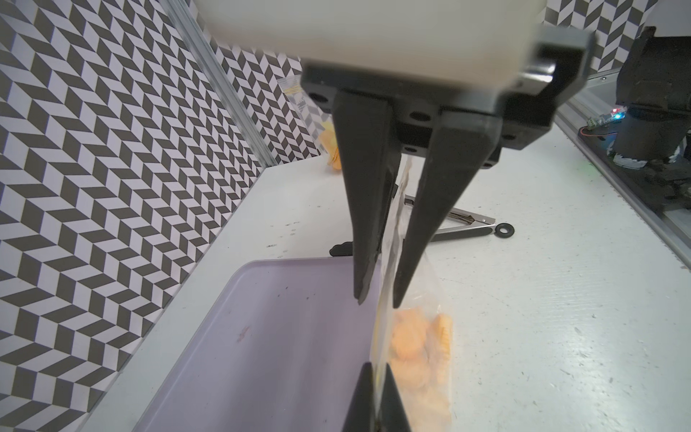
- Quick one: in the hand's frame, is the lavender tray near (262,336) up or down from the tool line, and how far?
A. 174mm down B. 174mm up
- A.
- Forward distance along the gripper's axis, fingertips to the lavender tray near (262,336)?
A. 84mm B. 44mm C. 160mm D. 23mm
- C.
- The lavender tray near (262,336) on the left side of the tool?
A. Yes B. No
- A.
